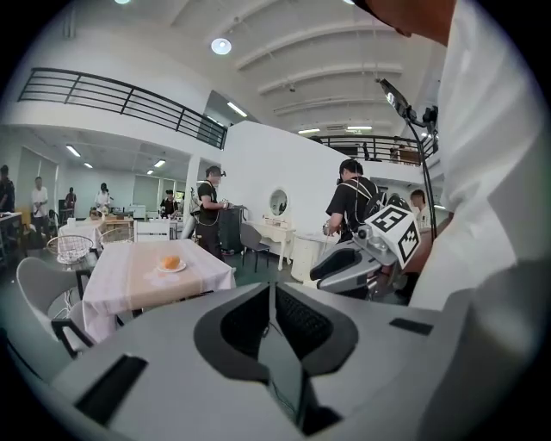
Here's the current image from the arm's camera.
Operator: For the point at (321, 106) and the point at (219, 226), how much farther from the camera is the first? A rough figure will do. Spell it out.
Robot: Six feet
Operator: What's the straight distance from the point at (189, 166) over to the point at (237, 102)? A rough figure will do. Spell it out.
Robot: Ten feet
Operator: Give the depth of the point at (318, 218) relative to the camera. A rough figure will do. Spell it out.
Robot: Eight feet
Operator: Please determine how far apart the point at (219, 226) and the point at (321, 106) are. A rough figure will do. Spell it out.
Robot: Twenty feet
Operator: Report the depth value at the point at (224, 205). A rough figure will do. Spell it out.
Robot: Six feet
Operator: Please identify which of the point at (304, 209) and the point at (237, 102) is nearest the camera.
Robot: The point at (304, 209)
